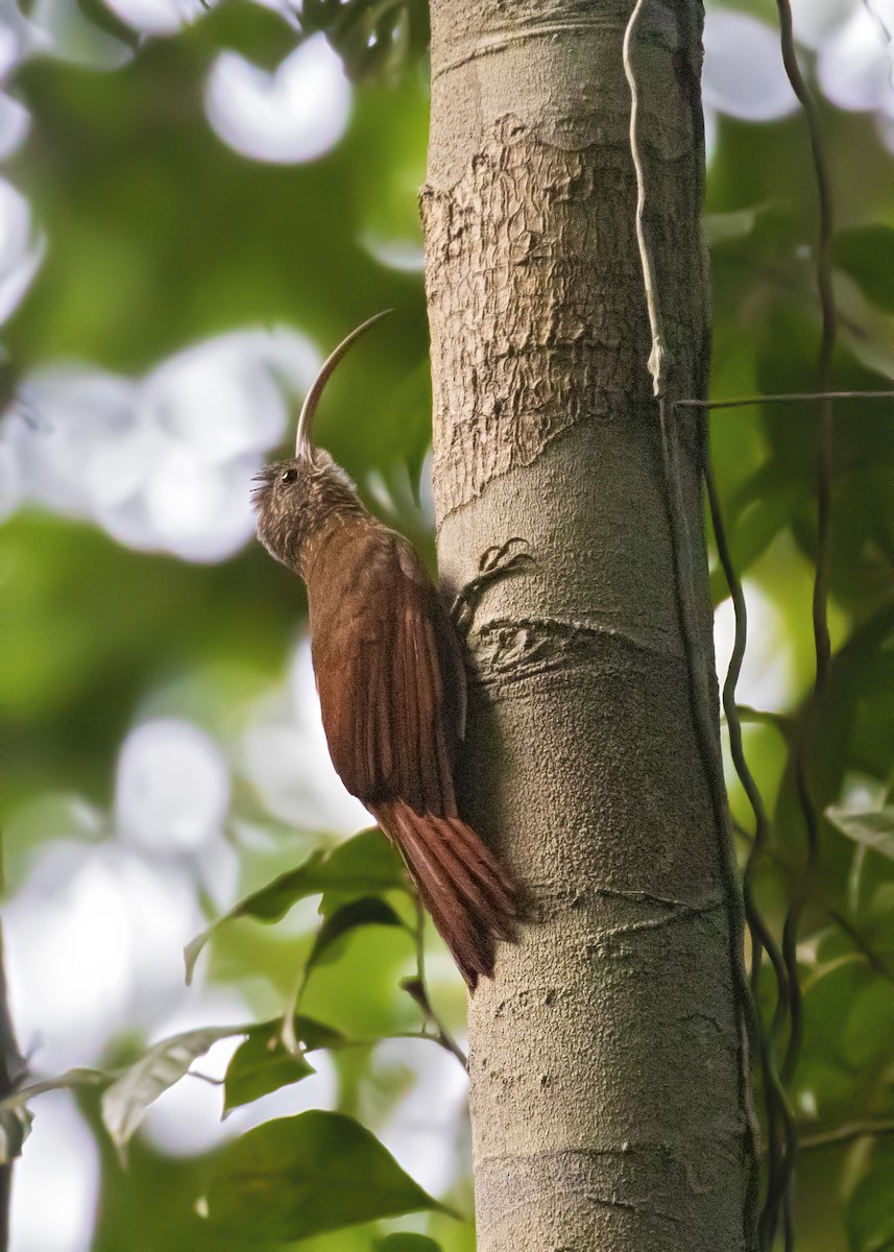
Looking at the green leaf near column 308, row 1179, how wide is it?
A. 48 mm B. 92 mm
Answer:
A
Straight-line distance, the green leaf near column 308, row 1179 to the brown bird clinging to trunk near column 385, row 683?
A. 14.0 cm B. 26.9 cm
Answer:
B
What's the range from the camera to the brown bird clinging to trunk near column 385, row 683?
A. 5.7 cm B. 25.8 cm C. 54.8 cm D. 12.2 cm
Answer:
C
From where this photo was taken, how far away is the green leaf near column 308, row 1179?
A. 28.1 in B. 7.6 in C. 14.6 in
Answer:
A
